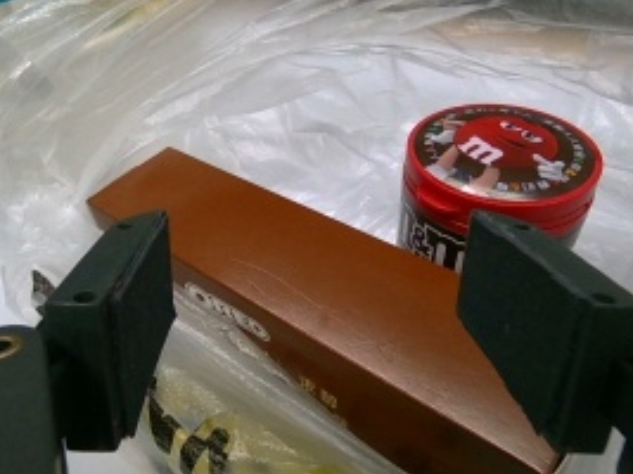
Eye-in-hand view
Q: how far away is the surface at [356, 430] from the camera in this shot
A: Looks like 16.2 centimeters.
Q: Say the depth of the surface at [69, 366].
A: 6.6 centimeters.
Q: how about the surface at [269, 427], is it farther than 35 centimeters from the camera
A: Nope
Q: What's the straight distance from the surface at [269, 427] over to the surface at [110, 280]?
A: approx 8.6 centimeters
